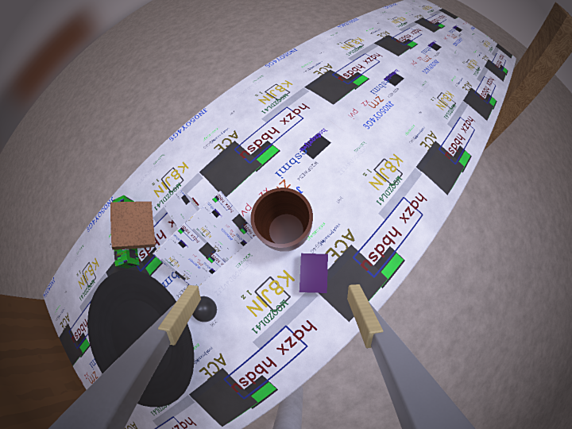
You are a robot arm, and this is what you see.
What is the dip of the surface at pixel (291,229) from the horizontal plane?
0 degrees.

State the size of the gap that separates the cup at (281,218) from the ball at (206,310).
11.6 centimeters.

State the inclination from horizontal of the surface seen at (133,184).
0 degrees.

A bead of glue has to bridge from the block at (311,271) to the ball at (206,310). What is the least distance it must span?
12.4 centimeters.

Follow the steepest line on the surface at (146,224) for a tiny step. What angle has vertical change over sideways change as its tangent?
40 degrees.

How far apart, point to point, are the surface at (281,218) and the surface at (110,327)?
38.7 centimeters.

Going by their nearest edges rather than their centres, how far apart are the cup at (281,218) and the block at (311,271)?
0.9 centimeters.

